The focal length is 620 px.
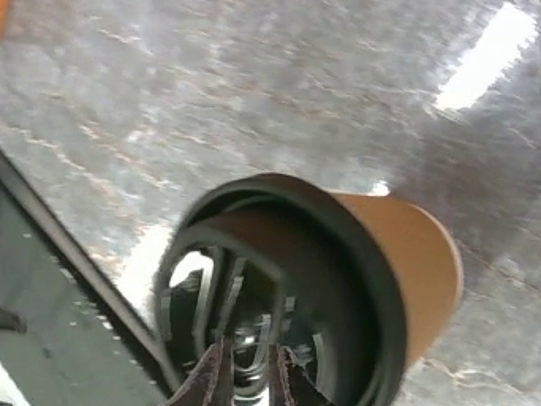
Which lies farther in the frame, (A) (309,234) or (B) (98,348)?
(B) (98,348)

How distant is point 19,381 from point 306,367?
1.144 ft

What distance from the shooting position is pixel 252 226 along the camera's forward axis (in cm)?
16.9

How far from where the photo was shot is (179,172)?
12.86 inches

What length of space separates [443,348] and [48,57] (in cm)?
28.3

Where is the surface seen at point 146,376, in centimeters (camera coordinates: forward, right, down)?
(35.8, -7.4, 10.3)

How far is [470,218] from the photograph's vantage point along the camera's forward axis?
0.240 m

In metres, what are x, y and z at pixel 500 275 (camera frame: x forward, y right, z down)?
(0.235, 0.087, 0.028)

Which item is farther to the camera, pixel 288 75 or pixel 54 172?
pixel 54 172

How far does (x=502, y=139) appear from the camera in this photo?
0.231m

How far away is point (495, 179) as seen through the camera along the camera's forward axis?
9.21 inches

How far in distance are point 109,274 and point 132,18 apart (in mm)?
145

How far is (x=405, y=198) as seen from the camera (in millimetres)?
255

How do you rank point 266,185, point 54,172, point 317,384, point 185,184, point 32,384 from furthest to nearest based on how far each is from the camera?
point 32,384, point 54,172, point 185,184, point 266,185, point 317,384

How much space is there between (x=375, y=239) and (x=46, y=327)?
31.3cm

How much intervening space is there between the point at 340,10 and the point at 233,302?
14.4 cm

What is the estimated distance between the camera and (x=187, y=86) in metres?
0.318

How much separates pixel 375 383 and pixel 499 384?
10.4 cm

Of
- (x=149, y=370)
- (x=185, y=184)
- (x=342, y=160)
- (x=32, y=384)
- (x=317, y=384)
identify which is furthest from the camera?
(x=32, y=384)

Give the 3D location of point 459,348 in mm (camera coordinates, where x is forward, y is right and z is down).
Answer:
(247, 76, 59)

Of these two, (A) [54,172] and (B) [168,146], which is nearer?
(B) [168,146]

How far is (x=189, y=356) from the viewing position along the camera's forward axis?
19.3cm

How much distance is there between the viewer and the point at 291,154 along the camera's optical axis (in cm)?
28.5
